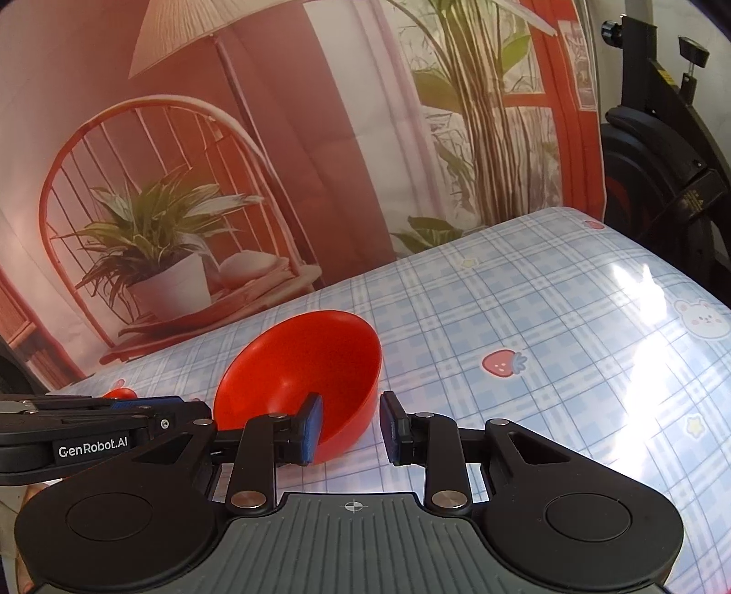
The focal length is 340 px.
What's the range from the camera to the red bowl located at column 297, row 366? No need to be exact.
Approx. 0.22 metres
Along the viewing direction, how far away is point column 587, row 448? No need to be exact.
Approx. 0.15 metres
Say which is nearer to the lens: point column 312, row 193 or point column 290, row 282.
Point column 312, row 193
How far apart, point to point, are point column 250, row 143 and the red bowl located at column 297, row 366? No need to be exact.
Approx. 0.30 metres
